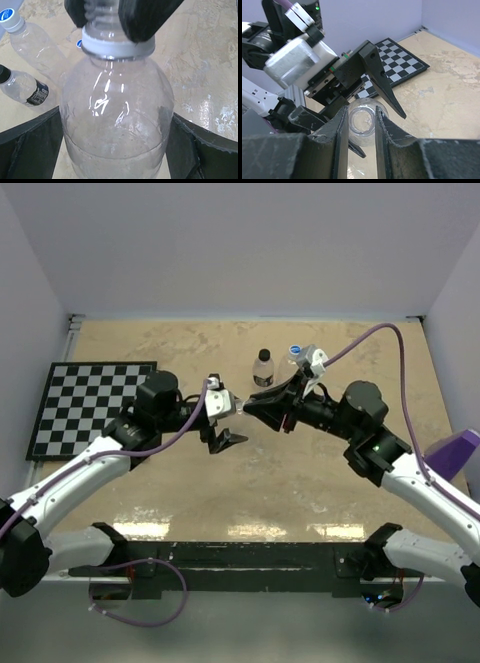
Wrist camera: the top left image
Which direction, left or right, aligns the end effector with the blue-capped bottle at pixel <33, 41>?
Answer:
left
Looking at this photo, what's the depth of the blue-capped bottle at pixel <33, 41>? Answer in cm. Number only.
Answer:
28.8
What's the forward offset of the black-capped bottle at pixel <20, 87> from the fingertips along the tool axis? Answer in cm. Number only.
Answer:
12.4
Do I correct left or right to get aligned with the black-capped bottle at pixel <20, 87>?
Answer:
left
